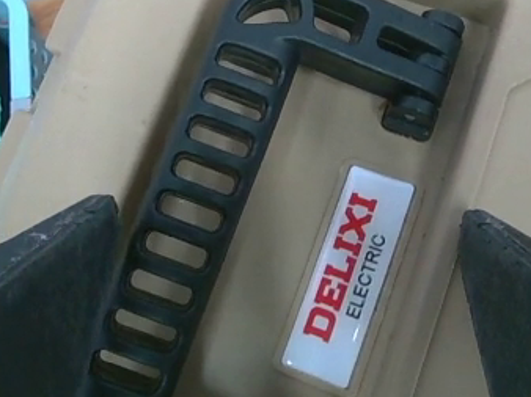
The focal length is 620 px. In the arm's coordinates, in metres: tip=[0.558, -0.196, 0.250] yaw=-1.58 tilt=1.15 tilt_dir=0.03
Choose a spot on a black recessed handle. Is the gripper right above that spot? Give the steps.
Black recessed handle: pixel (223, 233)
Where the gripper would land: (291, 228)
Offset right in the picture ≈ -0.015 m
Offset up in the picture ≈ -0.003 m
Picture right, in the arm's axes = (cos(yaw), sin(yaw)) = (cos(-1.58), sin(-1.58)) = (-0.009, -1.000)
Picture up, in the arm's axes = (-sin(yaw), cos(yaw)) = (1.000, -0.009)
Move = offset right × picture right + offset up × picture up = -0.015 × (-0.009, -1.000) + (-0.003) × (1.000, -0.009) = (-0.003, 0.015) m
Goal = tip + move = (0.558, -0.196) + (-0.003, 0.015) = (0.555, -0.181) m
Distance to move = √((-0.003)² + 0.015²) = 0.015 m
Lined up (within 0.02 m)? 0.015 < 0.02, so yes
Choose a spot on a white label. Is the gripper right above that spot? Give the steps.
White label: pixel (349, 275)
Where the gripper would land: (291, 228)
Offset right in the picture ≈ 0.016 m
Offset up in the picture ≈ -0.012 m
Picture right, in the arm's axes = (cos(yaw), sin(yaw)) = (cos(-1.58), sin(-1.58)) = (-0.009, -1.000)
Picture up, in the arm's axes = (-sin(yaw), cos(yaw)) = (1.000, -0.009)
Move = offset right × picture right + offset up × picture up = 0.016 × (-0.009, -1.000) + (-0.012) × (1.000, -0.009) = (-0.012, -0.016) m
Goal = tip + move = (0.558, -0.196) + (-0.012, -0.016) = (0.546, -0.212) m
Distance to move = √((-0.012)² + (-0.016)²) = 0.02000 m
Lined up (within 0.02 m)? 0.02000 ≥ 0.02, so no
